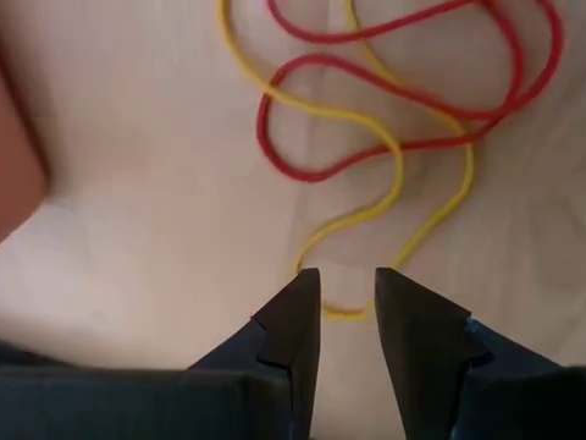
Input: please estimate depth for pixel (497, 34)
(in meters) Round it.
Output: 0.09
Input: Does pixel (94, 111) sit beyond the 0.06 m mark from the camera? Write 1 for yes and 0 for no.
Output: 1
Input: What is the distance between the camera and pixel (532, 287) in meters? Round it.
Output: 0.12
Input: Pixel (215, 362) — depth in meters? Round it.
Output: 0.06
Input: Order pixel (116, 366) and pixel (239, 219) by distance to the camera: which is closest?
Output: pixel (239, 219)
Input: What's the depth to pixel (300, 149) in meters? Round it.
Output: 0.12
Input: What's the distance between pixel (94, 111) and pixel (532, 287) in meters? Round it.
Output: 0.15
